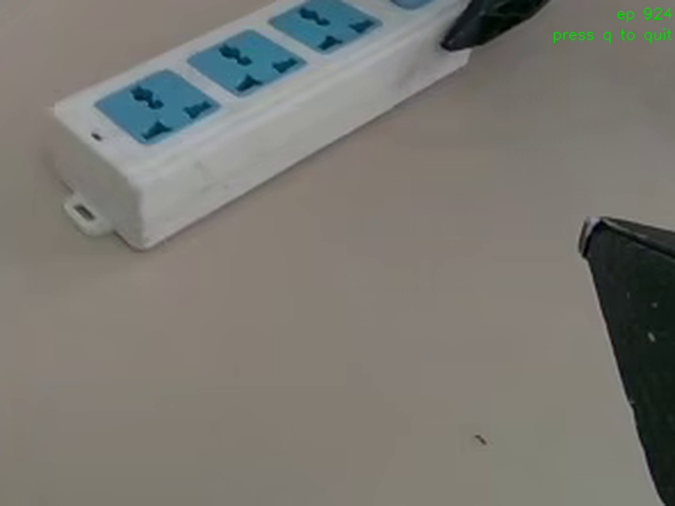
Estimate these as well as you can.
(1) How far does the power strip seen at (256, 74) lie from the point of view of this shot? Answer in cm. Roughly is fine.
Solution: Approx. 33 centimetres
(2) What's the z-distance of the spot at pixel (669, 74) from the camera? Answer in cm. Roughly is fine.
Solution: Approx. 39 centimetres
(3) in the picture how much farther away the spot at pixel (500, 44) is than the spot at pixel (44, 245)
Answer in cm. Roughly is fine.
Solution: Approx. 10 centimetres
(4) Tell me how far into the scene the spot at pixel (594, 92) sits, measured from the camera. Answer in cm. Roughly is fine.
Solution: Approx. 37 centimetres
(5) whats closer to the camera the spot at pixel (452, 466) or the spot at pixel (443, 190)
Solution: The spot at pixel (452, 466)
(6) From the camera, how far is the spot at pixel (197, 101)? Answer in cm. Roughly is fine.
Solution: Approx. 31 centimetres
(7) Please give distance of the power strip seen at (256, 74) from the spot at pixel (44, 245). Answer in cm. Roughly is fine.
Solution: Approx. 10 centimetres
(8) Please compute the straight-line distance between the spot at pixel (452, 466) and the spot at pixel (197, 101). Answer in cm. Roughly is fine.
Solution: Approx. 15 centimetres
